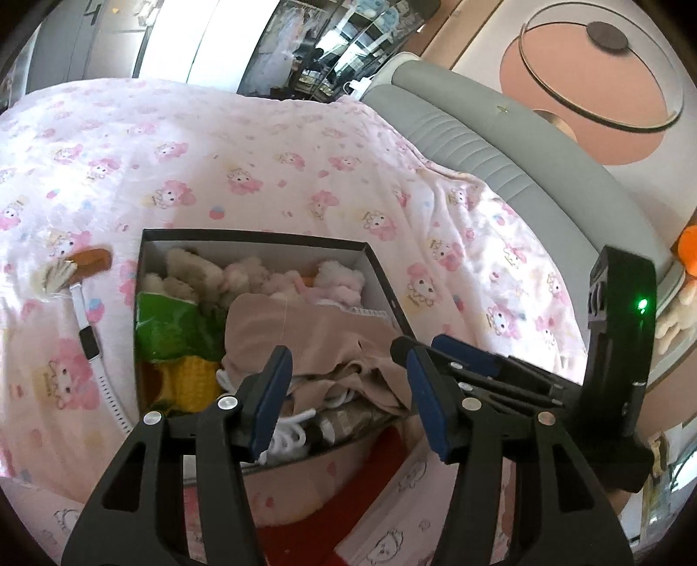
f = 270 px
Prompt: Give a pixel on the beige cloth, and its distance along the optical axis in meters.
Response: x=305, y=335, 0.22 meters

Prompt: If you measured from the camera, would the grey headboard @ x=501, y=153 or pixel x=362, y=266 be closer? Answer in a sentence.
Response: The nearer one is pixel x=362, y=266.

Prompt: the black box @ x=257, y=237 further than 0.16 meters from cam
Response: Yes

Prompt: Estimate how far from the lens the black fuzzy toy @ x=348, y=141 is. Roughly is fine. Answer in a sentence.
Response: There isn't a black fuzzy toy in this view.

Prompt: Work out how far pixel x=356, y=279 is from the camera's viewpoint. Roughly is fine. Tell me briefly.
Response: Roughly 0.36 meters.

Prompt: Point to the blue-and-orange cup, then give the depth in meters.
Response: I can't tell, because I don't see any blue-and-orange cup.

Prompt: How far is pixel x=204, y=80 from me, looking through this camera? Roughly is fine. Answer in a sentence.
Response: The depth is 1.22 meters.

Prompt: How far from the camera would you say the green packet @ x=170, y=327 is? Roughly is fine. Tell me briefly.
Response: Roughly 0.18 meters from the viewpoint.

